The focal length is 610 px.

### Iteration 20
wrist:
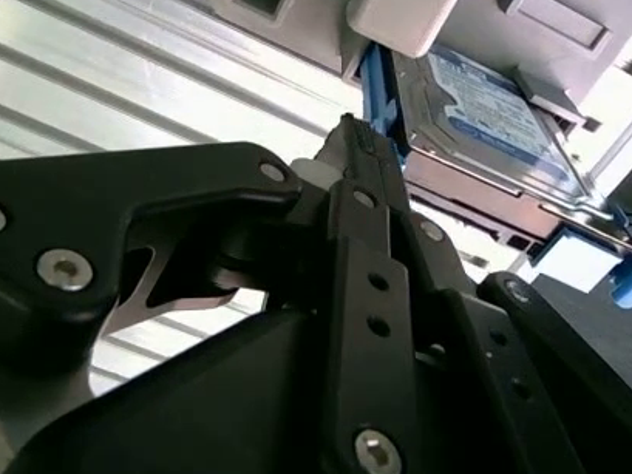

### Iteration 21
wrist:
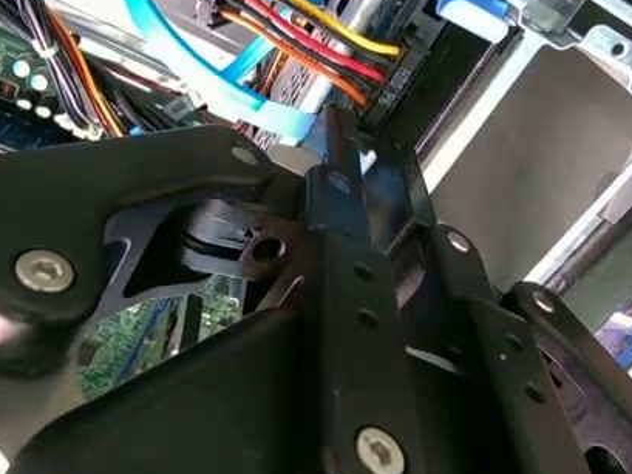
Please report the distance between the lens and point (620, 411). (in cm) 10.0 cm.
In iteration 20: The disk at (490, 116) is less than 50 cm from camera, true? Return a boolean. True
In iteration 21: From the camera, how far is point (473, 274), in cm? 11.6 cm.
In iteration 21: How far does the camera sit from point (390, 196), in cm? 14.0 cm.
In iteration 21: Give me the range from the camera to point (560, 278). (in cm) 17.3 cm.
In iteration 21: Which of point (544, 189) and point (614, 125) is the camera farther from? Point (544, 189).
